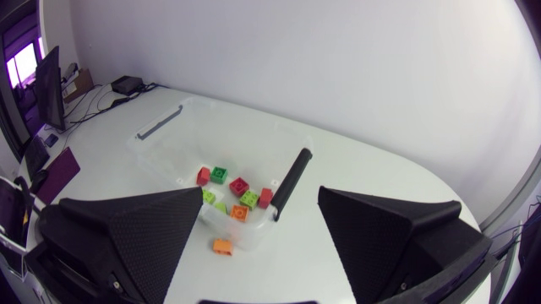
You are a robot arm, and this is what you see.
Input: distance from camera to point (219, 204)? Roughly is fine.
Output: roughly 39 cm
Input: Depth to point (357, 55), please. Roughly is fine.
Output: roughly 44 cm
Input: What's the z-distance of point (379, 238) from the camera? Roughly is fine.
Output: roughly 5 cm
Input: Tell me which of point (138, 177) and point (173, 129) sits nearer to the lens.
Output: point (173, 129)
